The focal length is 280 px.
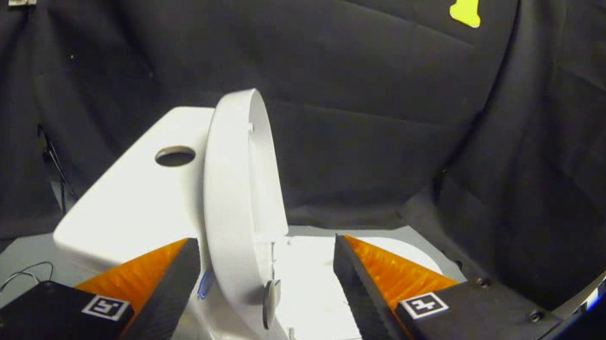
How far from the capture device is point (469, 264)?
111.5cm

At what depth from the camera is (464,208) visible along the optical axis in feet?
3.864

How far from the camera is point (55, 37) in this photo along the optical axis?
541 millimetres

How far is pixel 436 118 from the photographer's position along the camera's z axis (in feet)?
3.291

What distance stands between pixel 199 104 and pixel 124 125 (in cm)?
30.0

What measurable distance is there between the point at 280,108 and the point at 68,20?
2.645 feet

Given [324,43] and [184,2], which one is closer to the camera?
[184,2]

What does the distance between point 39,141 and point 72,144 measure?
147 mm

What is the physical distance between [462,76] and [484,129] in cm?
32.0

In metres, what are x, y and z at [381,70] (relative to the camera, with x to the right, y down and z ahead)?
(0.263, -0.357, 0.823)

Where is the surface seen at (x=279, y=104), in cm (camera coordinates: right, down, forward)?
(-7.1, -23.1, 83.8)

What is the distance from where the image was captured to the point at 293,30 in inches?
27.29

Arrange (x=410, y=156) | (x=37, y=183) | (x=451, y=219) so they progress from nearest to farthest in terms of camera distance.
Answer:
(x=37, y=183) < (x=410, y=156) < (x=451, y=219)

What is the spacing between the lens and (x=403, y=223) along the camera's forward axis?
1.293 meters

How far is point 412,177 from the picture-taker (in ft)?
3.968

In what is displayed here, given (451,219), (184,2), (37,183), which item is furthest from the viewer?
(451,219)

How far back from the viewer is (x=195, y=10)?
602mm

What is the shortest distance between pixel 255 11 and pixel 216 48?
0.165 meters

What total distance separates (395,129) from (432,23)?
464 mm

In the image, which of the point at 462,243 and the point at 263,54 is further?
the point at 462,243

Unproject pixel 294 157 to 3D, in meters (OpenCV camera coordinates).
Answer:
(-0.031, -0.051, 0.985)

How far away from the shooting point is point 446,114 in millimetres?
1005

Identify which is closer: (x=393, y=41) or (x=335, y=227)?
(x=393, y=41)
